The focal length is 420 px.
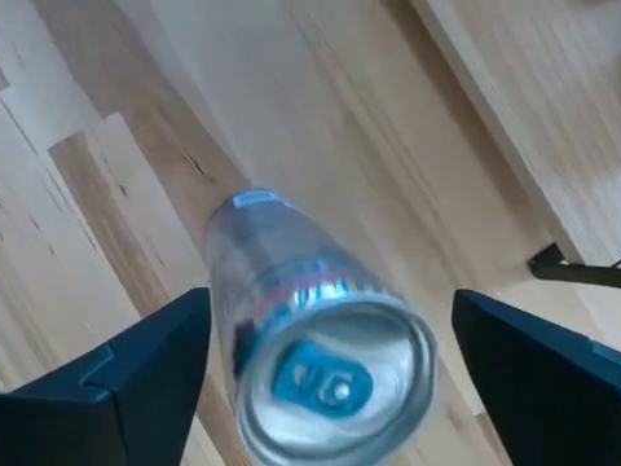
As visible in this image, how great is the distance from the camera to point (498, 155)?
0.806ft

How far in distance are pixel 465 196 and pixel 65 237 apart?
0.22m

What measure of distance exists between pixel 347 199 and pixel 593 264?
0.408 feet

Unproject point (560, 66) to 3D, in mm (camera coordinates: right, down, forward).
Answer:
(121, -81, 203)

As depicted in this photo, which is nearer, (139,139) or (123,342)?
(123,342)

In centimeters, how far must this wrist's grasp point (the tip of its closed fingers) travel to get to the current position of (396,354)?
1.8

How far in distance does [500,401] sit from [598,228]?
156 millimetres

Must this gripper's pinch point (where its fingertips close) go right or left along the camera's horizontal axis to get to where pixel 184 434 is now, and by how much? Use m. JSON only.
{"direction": "left", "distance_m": 0.034}

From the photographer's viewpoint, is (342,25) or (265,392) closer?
(265,392)

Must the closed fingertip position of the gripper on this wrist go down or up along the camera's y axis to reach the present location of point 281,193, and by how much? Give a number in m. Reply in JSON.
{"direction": "up", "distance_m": 0.041}

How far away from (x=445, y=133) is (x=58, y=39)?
0.22 m

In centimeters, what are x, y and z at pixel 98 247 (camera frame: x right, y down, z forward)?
(-11.5, 0.8, 22.3)

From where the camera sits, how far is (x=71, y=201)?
0.731 ft

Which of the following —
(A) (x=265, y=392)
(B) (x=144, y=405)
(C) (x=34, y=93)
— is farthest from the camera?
(C) (x=34, y=93)

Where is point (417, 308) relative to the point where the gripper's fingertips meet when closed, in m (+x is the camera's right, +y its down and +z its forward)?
(0.052, 0.024, 0.128)

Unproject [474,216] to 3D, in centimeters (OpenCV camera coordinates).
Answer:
(9.4, -0.9, 24.3)

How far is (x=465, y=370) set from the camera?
0.782 ft

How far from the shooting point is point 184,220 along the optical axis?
22.8 cm

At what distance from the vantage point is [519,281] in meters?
0.24

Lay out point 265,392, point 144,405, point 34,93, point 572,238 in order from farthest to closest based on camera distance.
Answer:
point 34,93 > point 572,238 > point 265,392 > point 144,405

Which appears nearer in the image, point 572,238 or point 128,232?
point 572,238

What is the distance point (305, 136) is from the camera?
0.24 metres

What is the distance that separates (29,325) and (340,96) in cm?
21.1

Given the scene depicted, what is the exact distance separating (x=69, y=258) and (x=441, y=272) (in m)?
0.21

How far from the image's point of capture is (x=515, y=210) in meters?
0.24

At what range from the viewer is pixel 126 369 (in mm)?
62

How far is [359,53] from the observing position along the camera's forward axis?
0.24 m
